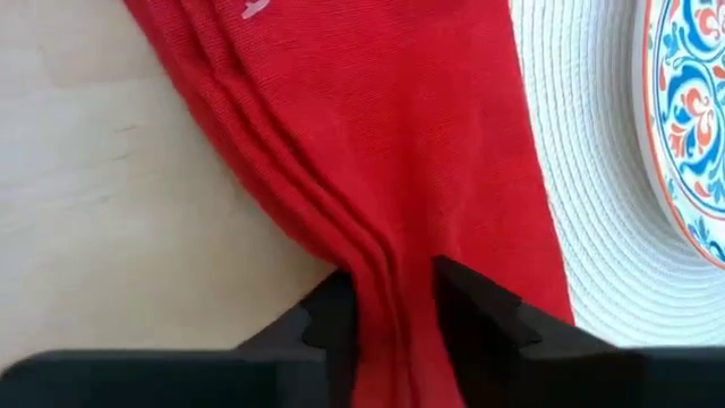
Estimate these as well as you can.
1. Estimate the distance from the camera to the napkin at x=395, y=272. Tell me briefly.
The napkin at x=395, y=272 sits about 109 mm away.
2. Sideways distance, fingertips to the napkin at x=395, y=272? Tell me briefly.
For the napkin at x=395, y=272: 1 mm left.
